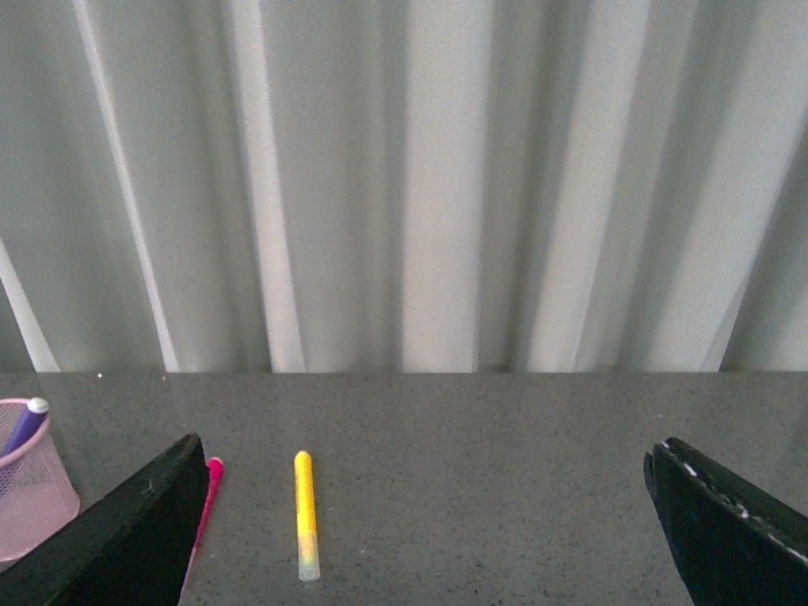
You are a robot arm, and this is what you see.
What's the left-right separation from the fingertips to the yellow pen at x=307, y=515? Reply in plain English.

65 mm to the left, approximately.

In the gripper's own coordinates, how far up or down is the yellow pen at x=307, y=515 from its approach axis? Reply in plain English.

Offset is 286 mm down.

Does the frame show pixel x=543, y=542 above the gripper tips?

No.

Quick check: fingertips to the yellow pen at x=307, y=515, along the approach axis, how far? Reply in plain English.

Estimated 234 mm.

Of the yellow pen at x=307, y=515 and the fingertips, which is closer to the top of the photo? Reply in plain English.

The fingertips are closer to the top edge than the yellow pen at x=307, y=515.

